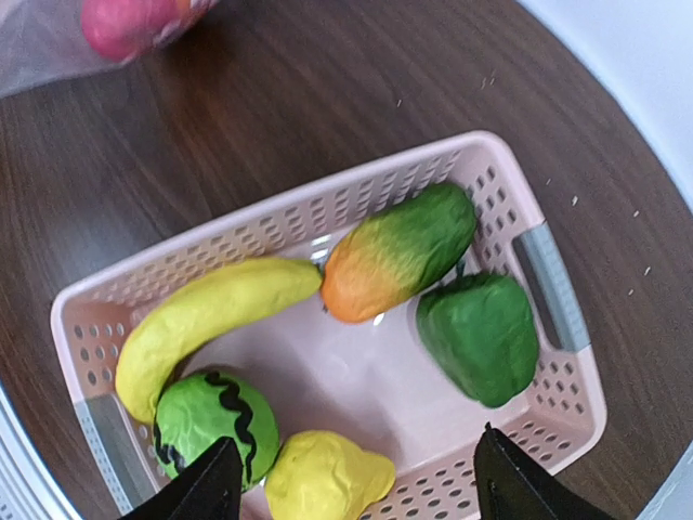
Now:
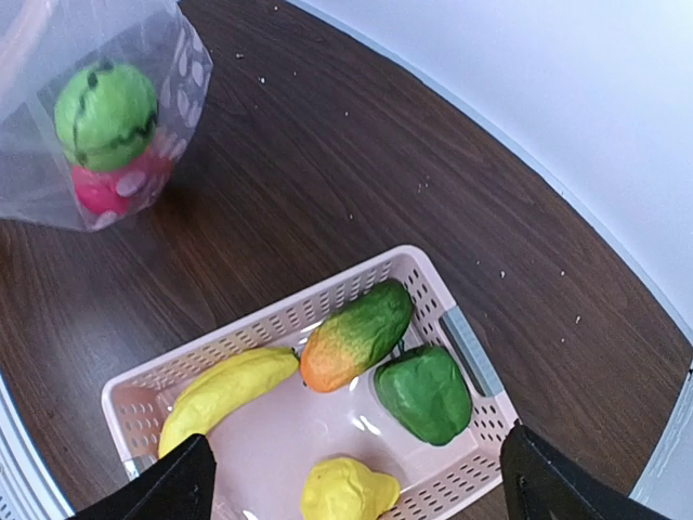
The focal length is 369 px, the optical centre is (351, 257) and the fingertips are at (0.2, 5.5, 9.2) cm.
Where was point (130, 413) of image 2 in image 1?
[90, 336]
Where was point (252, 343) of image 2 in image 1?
[259, 249]
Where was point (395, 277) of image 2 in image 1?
[457, 179]
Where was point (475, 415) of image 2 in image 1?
[538, 372]
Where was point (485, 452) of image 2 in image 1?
[540, 419]
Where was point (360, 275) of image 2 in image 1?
[418, 164]
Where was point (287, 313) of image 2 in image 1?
[311, 207]
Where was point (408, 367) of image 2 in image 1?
[473, 299]
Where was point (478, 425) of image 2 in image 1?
[537, 384]
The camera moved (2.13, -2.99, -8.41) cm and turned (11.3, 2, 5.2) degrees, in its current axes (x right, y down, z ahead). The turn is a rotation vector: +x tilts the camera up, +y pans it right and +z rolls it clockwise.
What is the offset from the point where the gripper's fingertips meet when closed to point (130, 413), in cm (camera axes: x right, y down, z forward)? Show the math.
Match in image 1: (90, 336)
Lens distortion: large, but it mostly cancels out here
Corrected for the turn = (90, 336) rotated by (-11.3, -2, -5.2) degrees = (62, 447)
Shift in x = 62 − 130 = -68 px
Pixels from centre = 62 − 351 = -289 px
Depth = (focal length × move right − pixels from centre × move ahead) ÷ shift = (369 × 2.13 − (-289) × (-8.41)) ÷ (-68) = (785.97 − 2430.49) ÷ (-68) = -1644.52 ÷ (-68) = 24.2 cm
Right of the camera ≈ -17.9 cm
Down from the camera ≈ 12.6 cm
Offset = (right, down, depth) − fingertips = (-17.9, 12.6, 24.2) − (0.2, 5.5, 9.2) = (-18.1, 7.1, 15.0) cm
Between the fingers? no
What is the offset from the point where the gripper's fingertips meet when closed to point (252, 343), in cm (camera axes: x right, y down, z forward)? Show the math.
Match in image 1: (259, 249)
Lens distortion: too large to triangulate
Estimated depth ≈ 31.4 cm
Right of the camera ≈ -8.8 cm
Down from the camera ≈ 7.7 cm
Offset = (right, down, depth) − fingertips = (-8.8, 7.7, 31.4) − (0.2, 5.5, 9.2) = (-9.0, 2.2, 22.2) cm
Between the fingers? no
